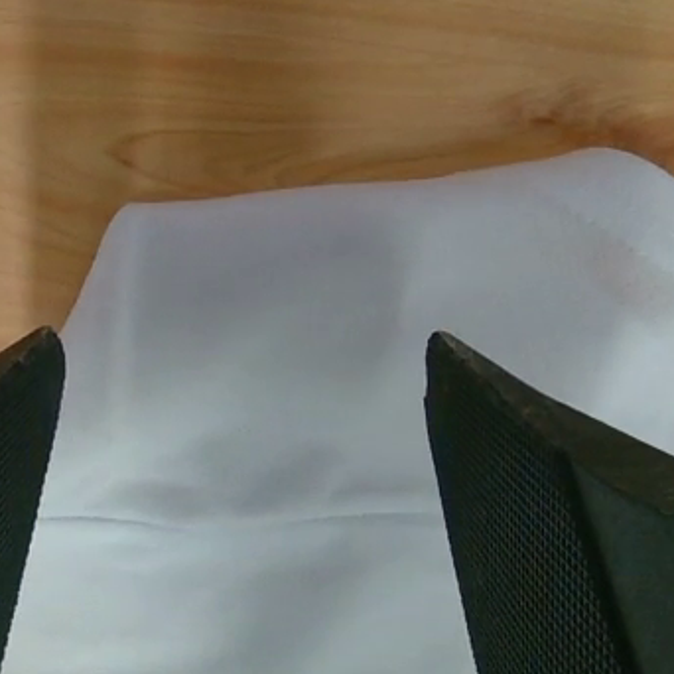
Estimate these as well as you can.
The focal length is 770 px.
(1) Please say distance from gripper finger tip until the white cloth located at (241,554). I need it in inches. A rough figure will do. Just the number.
Solution: 3
